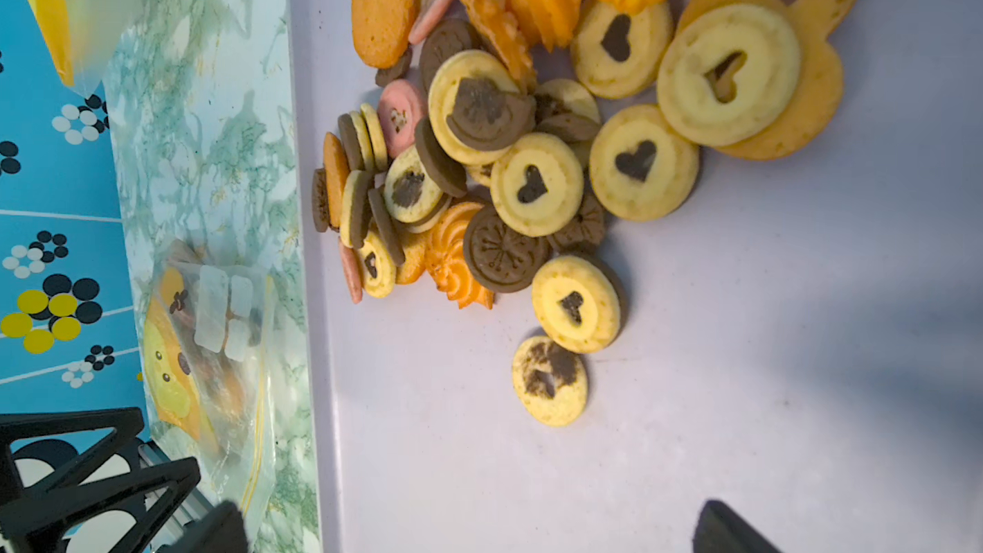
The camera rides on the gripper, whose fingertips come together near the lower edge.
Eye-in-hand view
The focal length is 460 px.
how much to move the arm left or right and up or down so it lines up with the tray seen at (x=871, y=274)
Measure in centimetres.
right 9.7 cm / up 3.7 cm

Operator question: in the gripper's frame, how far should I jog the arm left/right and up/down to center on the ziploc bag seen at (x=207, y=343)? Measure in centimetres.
left 18.5 cm / down 11.2 cm

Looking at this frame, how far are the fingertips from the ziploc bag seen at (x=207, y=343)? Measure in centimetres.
roughly 30.4 cm

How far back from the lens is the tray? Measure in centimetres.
roughly 10.9 cm

